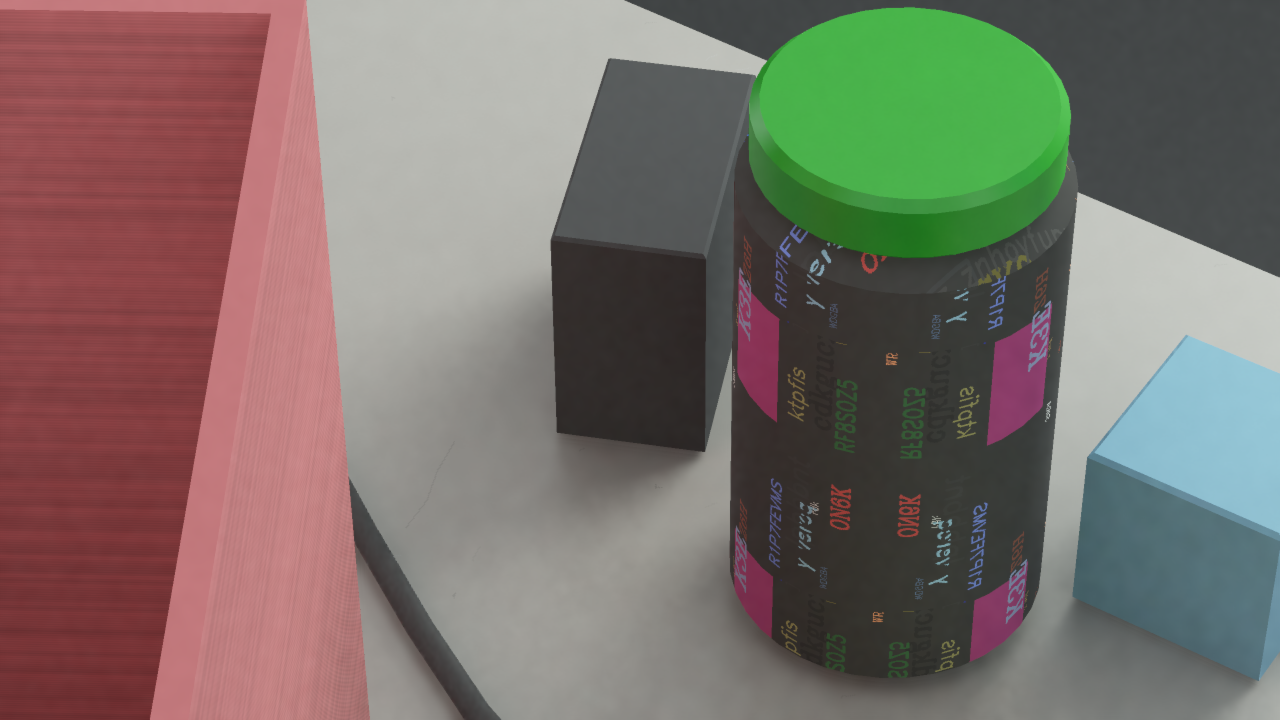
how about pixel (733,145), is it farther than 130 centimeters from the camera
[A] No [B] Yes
[A]

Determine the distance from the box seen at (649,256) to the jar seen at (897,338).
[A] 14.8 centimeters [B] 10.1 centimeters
[B]

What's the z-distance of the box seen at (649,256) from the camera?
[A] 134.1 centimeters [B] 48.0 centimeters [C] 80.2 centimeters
[C]

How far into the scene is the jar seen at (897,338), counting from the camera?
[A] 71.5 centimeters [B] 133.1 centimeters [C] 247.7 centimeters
[A]

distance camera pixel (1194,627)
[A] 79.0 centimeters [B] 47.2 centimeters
[A]

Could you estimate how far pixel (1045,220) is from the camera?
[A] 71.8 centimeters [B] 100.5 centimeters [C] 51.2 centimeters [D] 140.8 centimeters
[A]

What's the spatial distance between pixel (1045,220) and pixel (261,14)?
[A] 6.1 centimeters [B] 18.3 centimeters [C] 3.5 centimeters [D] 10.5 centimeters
[B]

